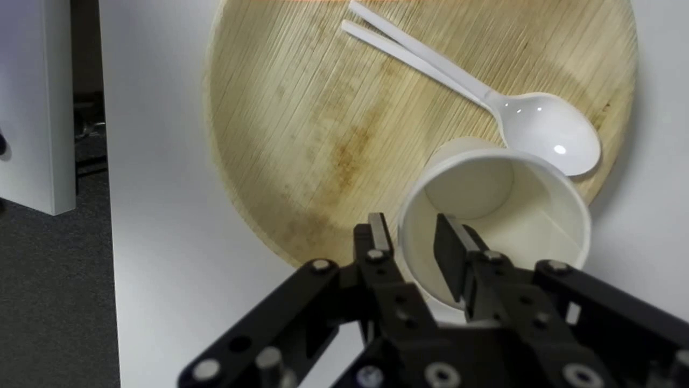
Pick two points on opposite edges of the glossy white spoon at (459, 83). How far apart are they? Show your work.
Physical span ≈ 16.6 cm
Edges: (342, 23), (601, 157)
Span in the image = √((601 - 342)² + (157 - 23)²) = 292 px
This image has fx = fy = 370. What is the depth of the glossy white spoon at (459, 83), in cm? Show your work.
Depth = focal length · physical span / span in the image = 370 · 16.6 / 292 = 21.0 cm
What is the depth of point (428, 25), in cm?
21.8
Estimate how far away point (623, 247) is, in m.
0.253
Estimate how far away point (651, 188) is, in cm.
23.8
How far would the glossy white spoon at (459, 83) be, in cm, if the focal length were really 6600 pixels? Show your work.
Depth = focal length · physical span / span in the image = 6600 · 16.6 / 292 = 375.2 cm
